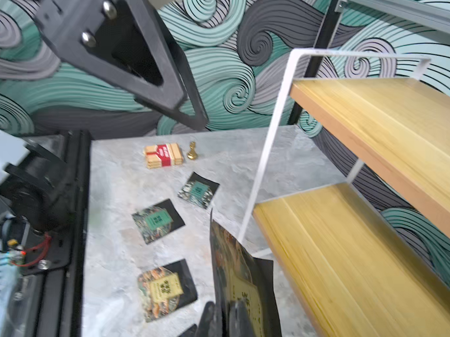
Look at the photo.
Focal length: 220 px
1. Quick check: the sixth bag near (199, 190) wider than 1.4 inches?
Yes.
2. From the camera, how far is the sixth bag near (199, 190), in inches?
21.3 inches.
